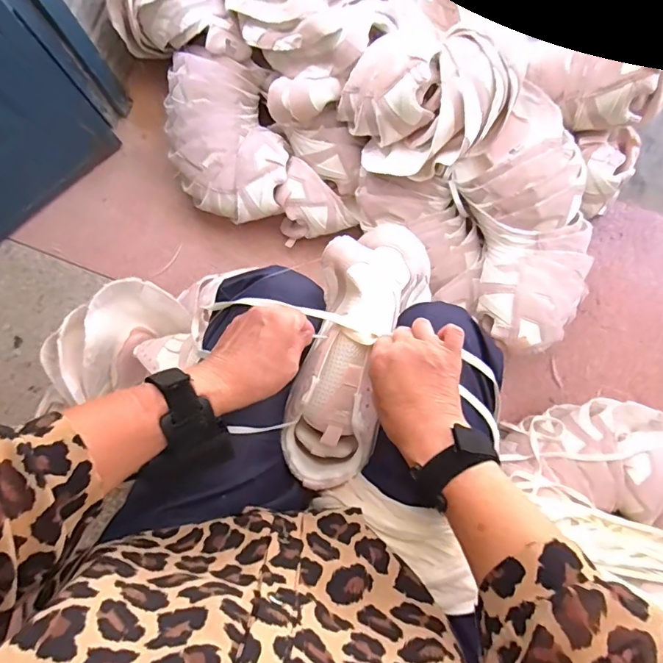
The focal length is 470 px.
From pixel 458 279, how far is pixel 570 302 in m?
0.172

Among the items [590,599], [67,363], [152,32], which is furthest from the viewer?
[152,32]

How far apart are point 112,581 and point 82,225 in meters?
0.867

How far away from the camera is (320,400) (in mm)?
446

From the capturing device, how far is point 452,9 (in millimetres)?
754

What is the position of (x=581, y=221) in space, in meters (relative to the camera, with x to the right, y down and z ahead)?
(0.396, -0.174, 0.751)

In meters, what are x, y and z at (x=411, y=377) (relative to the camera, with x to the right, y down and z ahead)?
(0.063, 0.036, 0.372)

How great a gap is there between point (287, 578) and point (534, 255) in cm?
59.9

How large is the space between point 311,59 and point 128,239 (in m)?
0.484

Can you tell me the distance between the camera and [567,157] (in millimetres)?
716

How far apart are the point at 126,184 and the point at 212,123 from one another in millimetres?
254

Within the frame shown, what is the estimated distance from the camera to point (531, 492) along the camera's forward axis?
669 millimetres

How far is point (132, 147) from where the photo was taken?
0.978 m

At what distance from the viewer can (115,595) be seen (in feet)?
0.801

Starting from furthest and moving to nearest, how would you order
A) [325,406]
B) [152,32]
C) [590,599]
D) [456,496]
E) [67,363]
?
[152,32], [67,363], [325,406], [456,496], [590,599]

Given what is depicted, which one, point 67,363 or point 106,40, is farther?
point 106,40

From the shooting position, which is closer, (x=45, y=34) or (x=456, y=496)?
(x=456, y=496)

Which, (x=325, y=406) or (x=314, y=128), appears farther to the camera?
(x=314, y=128)

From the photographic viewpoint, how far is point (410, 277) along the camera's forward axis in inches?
20.23

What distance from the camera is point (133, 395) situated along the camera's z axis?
314mm

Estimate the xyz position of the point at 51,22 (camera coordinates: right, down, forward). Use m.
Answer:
(-0.444, -0.491, 0.751)

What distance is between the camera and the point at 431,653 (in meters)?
0.269

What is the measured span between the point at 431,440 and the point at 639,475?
22.11 inches
